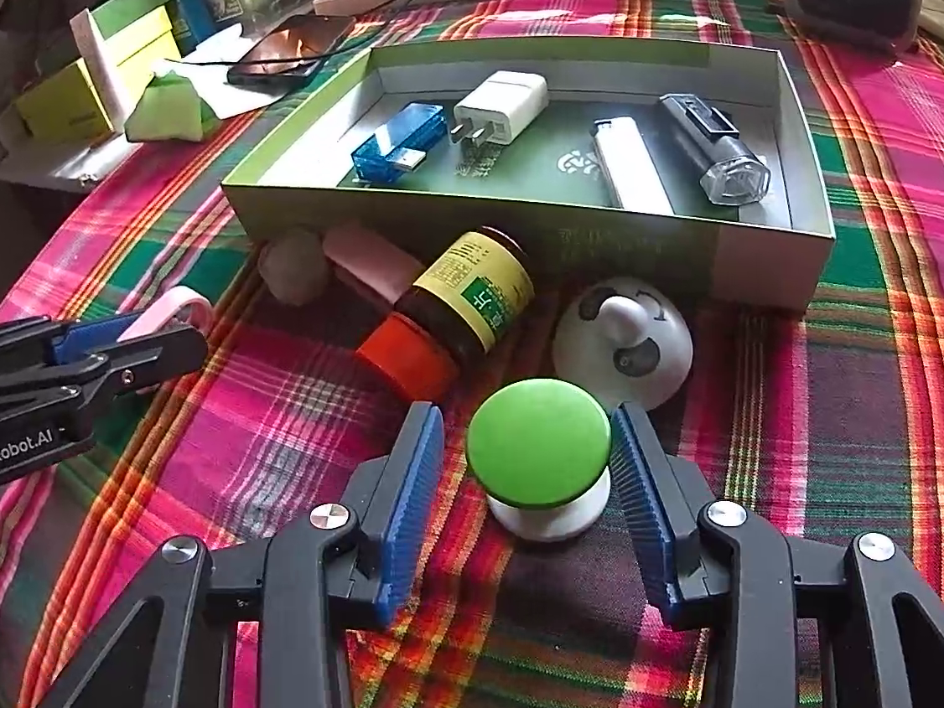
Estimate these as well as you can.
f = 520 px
**Looking at the green-topped knob at (538, 447), how wide is it?**
I'd say 3.1 cm.

**For this image, determine the depth of the green box at (777, 262).**
About 14.9 cm.

**How far off is the green-topped knob at (538, 447) from whoever took this picture?**
Estimated at 10.8 cm.

